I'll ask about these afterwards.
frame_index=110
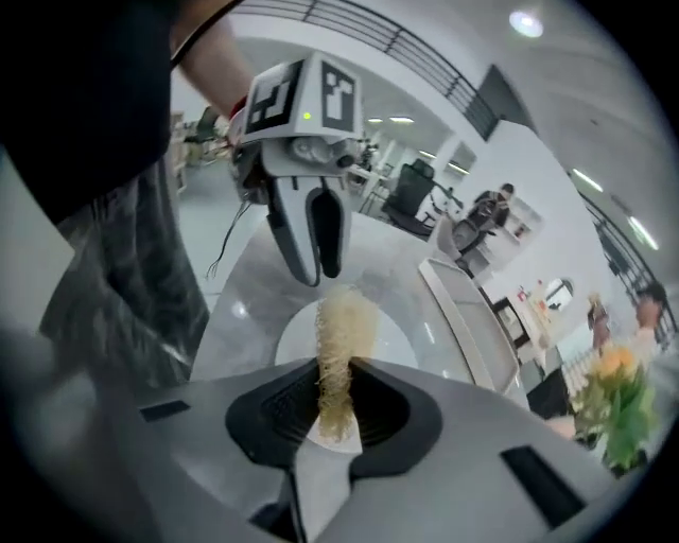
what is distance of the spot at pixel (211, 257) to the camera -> 106 centimetres
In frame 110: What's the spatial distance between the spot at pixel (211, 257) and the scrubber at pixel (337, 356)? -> 140 centimetres
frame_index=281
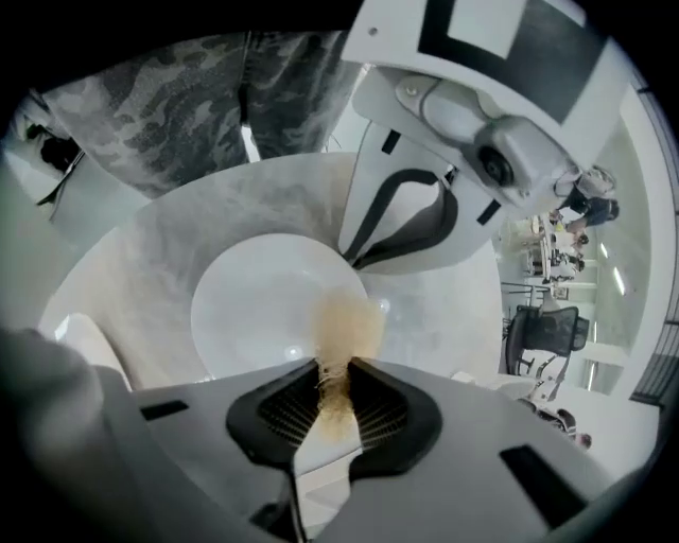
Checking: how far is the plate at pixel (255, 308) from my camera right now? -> 12 centimetres
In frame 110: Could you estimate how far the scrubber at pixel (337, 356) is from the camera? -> 9 centimetres
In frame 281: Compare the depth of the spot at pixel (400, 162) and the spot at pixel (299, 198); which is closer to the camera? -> the spot at pixel (400, 162)
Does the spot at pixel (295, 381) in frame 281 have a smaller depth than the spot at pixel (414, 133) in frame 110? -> yes
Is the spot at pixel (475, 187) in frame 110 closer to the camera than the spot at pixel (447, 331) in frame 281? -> no
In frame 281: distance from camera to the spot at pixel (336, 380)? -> 9 centimetres
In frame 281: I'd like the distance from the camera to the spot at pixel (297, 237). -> 13 centimetres
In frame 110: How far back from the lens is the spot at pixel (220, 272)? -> 102 centimetres
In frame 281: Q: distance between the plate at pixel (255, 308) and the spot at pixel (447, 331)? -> 24 centimetres
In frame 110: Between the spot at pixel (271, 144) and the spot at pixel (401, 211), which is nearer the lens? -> the spot at pixel (271, 144)
